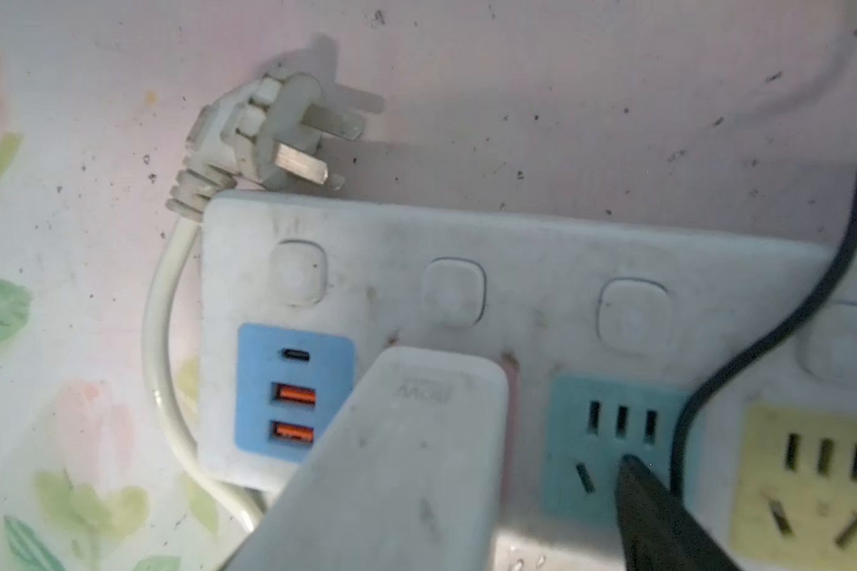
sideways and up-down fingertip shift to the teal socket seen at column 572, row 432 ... 25 millimetres right, 5 millimetres up
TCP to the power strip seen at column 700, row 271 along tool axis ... 18 millimetres
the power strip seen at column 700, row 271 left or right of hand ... Right
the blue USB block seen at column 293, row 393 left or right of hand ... Left
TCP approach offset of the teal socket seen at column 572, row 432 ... 8 millimetres
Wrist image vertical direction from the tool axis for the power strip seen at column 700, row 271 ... Up
